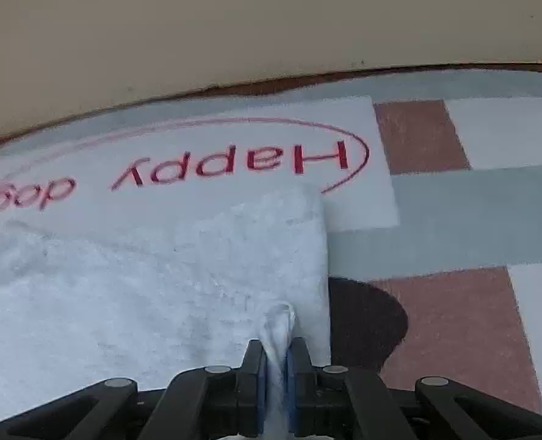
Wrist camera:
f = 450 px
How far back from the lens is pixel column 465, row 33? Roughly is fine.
~27 cm

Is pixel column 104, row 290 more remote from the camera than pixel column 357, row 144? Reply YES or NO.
NO

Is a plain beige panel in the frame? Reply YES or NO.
YES

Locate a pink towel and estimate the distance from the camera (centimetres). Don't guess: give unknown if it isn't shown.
unknown

